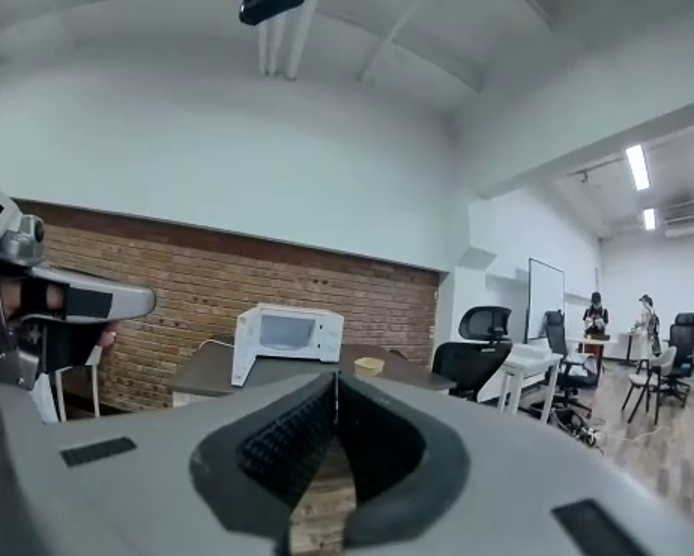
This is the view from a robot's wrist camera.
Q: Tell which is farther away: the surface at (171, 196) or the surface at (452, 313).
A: the surface at (452, 313)
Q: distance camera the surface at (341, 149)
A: about 1.54 meters
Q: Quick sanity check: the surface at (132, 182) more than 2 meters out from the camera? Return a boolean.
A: false
